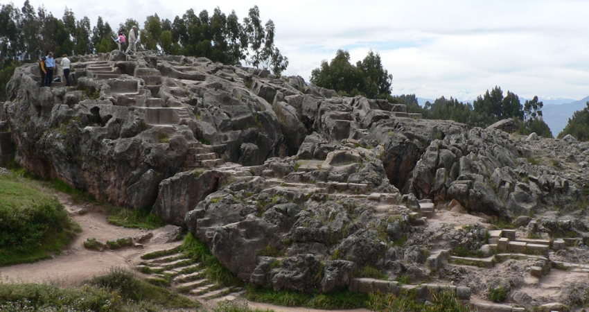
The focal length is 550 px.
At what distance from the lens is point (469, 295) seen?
13.6m

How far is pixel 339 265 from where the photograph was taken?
14.5 metres

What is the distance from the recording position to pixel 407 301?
1363 centimetres

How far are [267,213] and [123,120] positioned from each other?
28.3 feet

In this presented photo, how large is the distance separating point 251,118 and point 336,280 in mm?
13994

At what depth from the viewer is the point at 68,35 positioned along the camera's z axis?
54094mm

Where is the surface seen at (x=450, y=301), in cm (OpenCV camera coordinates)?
(368, 345, 1300)

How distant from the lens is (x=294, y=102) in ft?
109

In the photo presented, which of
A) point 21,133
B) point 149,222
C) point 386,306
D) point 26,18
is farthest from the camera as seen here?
point 26,18

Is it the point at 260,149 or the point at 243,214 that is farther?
the point at 260,149

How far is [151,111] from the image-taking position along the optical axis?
74.3ft

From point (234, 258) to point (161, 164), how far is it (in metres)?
6.51

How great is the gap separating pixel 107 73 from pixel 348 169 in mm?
15318

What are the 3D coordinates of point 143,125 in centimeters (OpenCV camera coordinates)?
(-597, -122, 2178)

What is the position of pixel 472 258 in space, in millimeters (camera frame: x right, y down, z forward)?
(4925, 2832, 15234)

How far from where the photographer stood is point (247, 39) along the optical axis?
55.1 m

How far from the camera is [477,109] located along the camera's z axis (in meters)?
71.5

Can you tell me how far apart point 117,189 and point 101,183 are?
884 mm

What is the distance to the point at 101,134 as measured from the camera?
21344 millimetres

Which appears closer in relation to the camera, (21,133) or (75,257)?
(75,257)

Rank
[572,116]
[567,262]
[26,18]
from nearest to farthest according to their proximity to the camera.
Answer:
1. [567,262]
2. [26,18]
3. [572,116]

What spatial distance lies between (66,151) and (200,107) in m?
6.41

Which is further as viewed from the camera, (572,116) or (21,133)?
(572,116)
